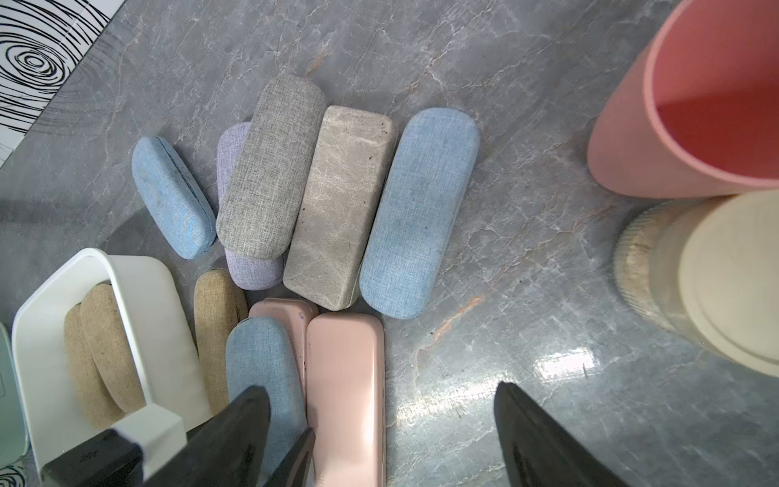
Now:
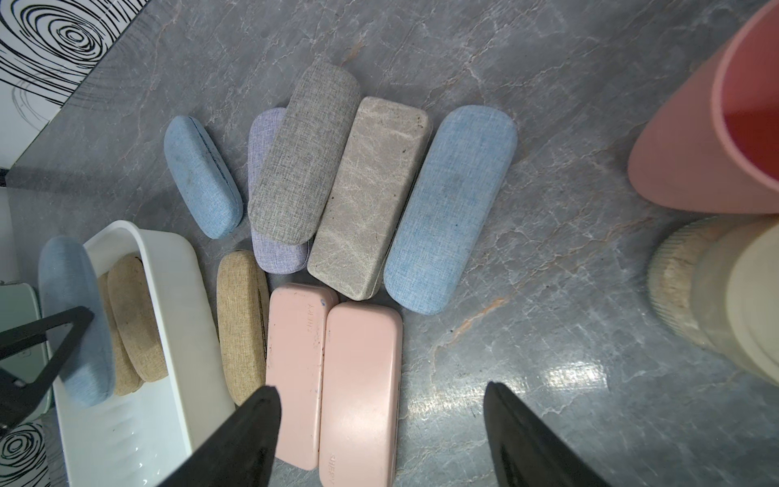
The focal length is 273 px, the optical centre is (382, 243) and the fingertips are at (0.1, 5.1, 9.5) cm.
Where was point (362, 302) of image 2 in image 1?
[340, 311]
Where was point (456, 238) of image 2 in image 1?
[427, 240]
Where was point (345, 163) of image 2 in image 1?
[314, 174]
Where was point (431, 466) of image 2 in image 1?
[422, 472]
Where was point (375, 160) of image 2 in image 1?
[343, 169]
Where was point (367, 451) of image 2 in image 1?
[355, 463]
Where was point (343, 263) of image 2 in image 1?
[318, 275]
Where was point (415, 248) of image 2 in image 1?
[387, 254]
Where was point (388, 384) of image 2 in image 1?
[372, 393]
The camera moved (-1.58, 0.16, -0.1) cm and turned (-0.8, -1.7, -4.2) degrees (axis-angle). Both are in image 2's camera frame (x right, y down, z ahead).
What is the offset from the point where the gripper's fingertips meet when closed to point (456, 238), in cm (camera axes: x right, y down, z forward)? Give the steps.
Match in image 1: (427, 240)
Lens distortion: small
Without the rotation = (427, 240) rotated by (0.8, 1.7, 4.2) degrees = (436, 240)
Shift in x = 436 - 456 = -20 px
Pixels from centre = 436 - 382 = 54 px
Depth = (focal length × move right - pixels from centre × move ahead) / shift = (273 × (-1.58) - 54 × (-0.1)) / (-20) = (-431.34 - (-5.4)) / (-20) = -425.94 / (-20) = 21.3 cm
Right of the camera = (x - centre x) × depth / focal length = (456 - 382) × 21.3 / 273 = 5.8 cm
Down from the camera = (y - centre y) × depth / focal length = (238 - 243) × 21.3 / 273 = -0.4 cm
Offset = (right, down, depth) - fingertips = (5.8, -0.4, 21.3) - (0.1, 5.1, 9.5) = (5.7, -5.5, 11.8) cm
Between the fingers? no
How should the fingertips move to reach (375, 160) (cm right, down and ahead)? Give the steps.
Match in image 1: (343, 169)
Lens distortion: small
Without the rotation = (343, 169) rotated by (0.8, 1.7, 4.2) degrees = (357, 163)
Shift in x = 357 - 375 = -18 px
Pixels from centre = 357 - 382 = -25 px
Depth = (focal length × move right - pixels from centre × move ahead) / shift = (273 × (-1.58) - (-25) × (-0.1)) / (-18) = (-431.34 - 2.5) / (-18) = -433.84 / (-18) = 24.1 cm
Right of the camera ≈ -0.6 cm
Down from the camera ≈ -6.8 cm
Offset = (right, down, depth) - fingertips = (-0.6, -6.8, 24.1) - (0.1, 5.1, 9.5) = (-0.7, -11.9, 14.6) cm
Between the fingers? no
